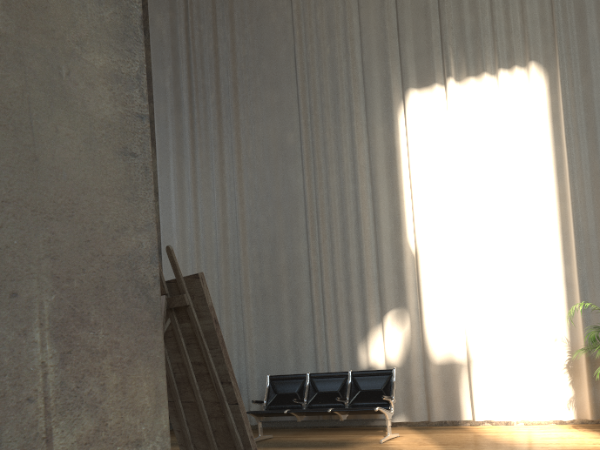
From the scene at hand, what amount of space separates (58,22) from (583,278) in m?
7.70

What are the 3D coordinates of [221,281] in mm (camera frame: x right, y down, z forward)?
(-1159, 842, 11332)

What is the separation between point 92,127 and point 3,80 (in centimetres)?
38

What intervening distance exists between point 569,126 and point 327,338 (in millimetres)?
4095

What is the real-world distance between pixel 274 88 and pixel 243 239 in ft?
7.27

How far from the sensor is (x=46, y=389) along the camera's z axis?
2333 mm

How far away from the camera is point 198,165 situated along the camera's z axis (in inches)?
463

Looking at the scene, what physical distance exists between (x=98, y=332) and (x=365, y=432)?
7.71 m

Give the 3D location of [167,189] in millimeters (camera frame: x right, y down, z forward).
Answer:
(-2050, -538, 12057)

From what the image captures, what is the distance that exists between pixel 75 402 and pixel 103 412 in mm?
132

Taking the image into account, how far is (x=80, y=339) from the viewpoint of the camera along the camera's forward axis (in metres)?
2.49

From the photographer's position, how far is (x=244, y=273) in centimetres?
1119

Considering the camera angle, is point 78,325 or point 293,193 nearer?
point 78,325

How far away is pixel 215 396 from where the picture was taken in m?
3.25

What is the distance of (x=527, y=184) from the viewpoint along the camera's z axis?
9431mm

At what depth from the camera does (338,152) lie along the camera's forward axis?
10.7 meters

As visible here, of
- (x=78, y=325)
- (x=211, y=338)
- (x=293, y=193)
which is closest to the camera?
(x=78, y=325)

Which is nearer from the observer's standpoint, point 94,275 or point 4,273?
point 4,273

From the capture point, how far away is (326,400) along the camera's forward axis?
9.47 metres

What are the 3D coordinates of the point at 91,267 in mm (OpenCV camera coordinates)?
(-703, 145, 2590)

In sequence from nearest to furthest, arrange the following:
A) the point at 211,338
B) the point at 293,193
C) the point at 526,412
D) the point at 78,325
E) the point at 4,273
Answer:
the point at 4,273
the point at 78,325
the point at 211,338
the point at 526,412
the point at 293,193

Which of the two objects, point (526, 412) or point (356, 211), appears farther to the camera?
point (356, 211)

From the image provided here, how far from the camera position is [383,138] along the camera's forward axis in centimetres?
1043
